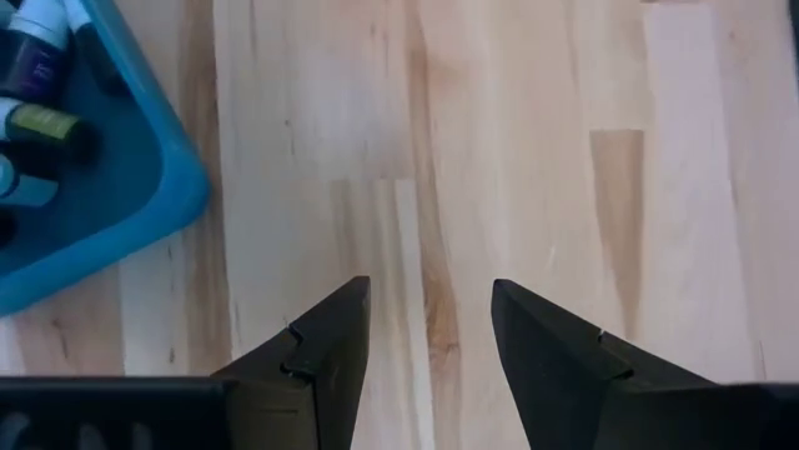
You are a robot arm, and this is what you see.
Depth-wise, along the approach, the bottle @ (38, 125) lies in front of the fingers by 0.063 meters.
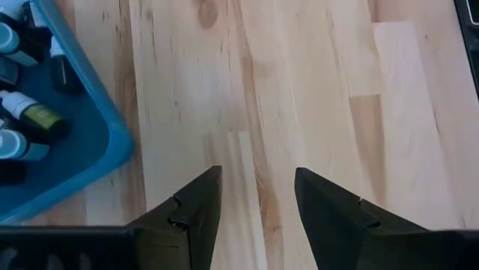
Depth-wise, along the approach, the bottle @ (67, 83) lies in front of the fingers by 0.089 meters.
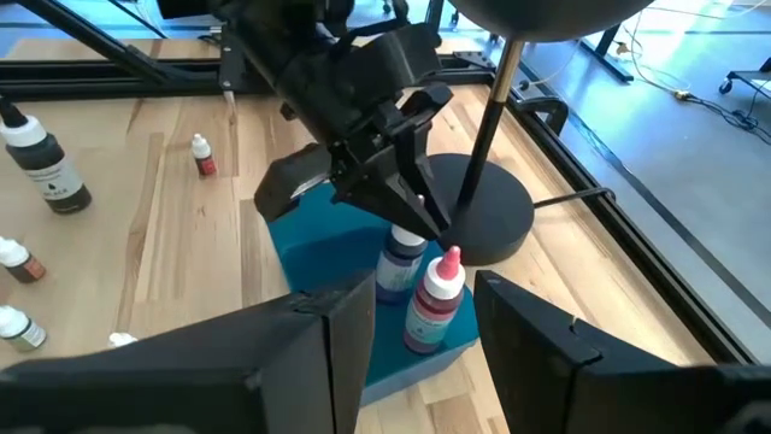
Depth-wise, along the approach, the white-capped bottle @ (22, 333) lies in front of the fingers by 0.138 meters.
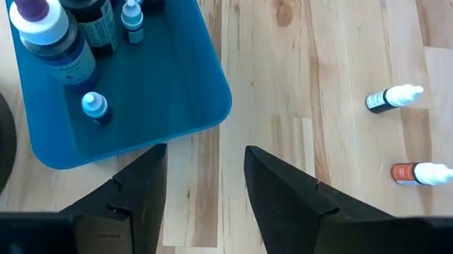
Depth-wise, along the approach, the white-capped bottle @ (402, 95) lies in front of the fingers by 0.129 meters.
